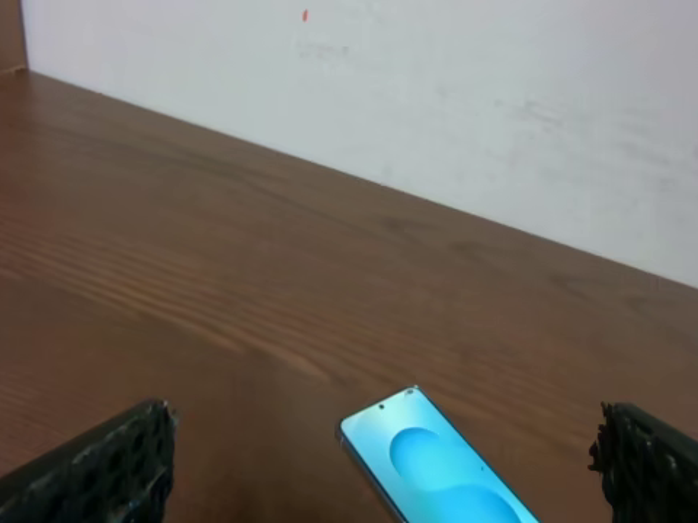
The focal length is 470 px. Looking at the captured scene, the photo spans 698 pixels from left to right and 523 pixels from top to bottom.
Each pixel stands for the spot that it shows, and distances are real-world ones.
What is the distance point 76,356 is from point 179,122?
40.6 cm

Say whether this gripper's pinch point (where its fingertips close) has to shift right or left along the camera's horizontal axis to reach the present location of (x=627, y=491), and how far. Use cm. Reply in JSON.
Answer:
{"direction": "right", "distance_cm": 4.4}

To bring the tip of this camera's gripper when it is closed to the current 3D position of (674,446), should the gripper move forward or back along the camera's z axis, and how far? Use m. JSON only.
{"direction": "back", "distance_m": 0.027}

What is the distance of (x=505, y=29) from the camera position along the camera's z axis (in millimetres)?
501

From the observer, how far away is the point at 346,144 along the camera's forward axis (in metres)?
0.601

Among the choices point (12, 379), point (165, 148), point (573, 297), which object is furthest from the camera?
point (165, 148)

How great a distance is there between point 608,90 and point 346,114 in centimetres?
30.2

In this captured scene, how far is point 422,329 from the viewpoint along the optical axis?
1.281 feet

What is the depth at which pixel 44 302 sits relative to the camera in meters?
0.322

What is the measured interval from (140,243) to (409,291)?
0.231m

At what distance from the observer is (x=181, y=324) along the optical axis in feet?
1.090

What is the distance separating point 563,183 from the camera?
0.566 metres

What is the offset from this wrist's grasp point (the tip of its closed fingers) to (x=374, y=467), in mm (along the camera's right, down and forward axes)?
(8, 82, 171)

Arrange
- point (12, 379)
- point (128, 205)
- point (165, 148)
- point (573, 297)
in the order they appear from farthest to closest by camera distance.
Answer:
1. point (165, 148)
2. point (573, 297)
3. point (128, 205)
4. point (12, 379)

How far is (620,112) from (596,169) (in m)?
0.069

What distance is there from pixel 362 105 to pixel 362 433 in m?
0.411

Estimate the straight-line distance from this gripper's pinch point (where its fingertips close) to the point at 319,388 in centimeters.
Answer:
22.6

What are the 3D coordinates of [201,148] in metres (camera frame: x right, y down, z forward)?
(-0.173, -0.133, 0.571)

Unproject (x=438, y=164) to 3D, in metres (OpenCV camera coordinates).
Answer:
(0.113, -0.122, 0.589)

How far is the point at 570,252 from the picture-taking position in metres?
0.591

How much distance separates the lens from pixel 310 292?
39.7 cm

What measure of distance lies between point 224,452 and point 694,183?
1.924 feet

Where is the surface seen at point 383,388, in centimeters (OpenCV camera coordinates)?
(2.4, 8.8, 32.7)

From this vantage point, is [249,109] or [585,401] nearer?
[585,401]

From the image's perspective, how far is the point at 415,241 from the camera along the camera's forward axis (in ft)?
1.678

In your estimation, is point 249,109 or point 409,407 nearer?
point 409,407

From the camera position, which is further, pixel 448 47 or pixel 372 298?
pixel 448 47
